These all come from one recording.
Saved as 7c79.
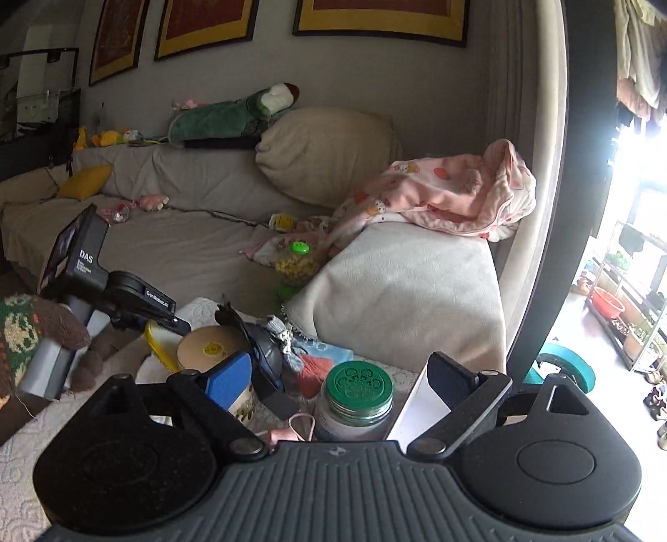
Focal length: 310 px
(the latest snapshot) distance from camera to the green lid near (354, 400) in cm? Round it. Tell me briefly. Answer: Approximately 26 cm.
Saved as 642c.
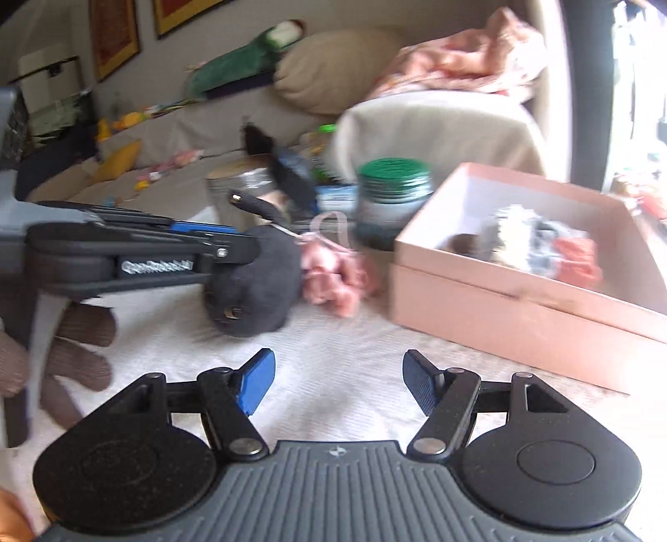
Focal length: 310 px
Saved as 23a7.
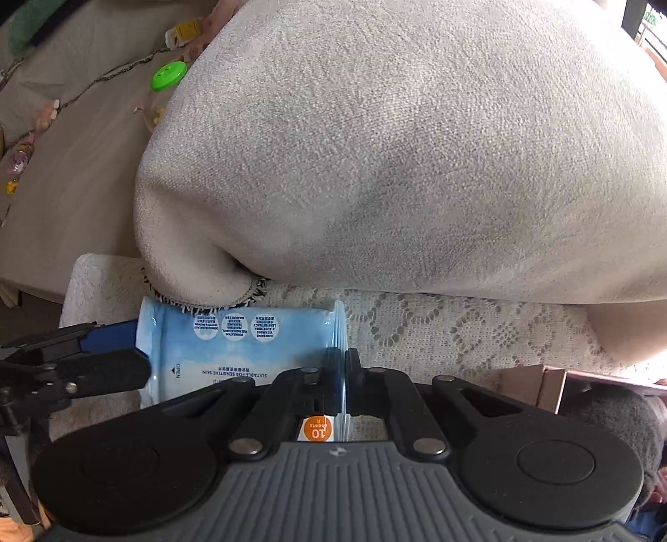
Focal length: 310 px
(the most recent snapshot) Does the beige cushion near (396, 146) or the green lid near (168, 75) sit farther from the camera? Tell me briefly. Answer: Farther: the green lid
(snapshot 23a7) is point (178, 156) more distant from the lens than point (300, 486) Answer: yes
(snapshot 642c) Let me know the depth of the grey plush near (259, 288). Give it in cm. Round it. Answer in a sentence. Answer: I'd say 19 cm.
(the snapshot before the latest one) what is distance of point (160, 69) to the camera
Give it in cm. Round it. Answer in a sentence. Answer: The camera is 127 cm from point (160, 69).
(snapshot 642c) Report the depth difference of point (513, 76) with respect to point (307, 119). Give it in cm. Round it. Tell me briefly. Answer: Close to -55 cm.
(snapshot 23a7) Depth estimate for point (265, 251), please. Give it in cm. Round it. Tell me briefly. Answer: About 12 cm from the camera.
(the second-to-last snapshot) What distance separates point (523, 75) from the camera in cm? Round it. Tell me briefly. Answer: About 43 cm from the camera.
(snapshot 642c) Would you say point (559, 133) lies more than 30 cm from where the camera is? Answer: yes
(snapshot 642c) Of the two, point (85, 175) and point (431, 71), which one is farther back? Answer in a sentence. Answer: The farther one is point (85, 175).
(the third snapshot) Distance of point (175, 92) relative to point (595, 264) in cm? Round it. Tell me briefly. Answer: Best guess: 17 cm.
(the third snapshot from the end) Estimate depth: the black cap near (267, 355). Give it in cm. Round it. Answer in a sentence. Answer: I'd say 27 cm.
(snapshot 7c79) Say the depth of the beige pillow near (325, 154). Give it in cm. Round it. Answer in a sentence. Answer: It's about 89 cm away.
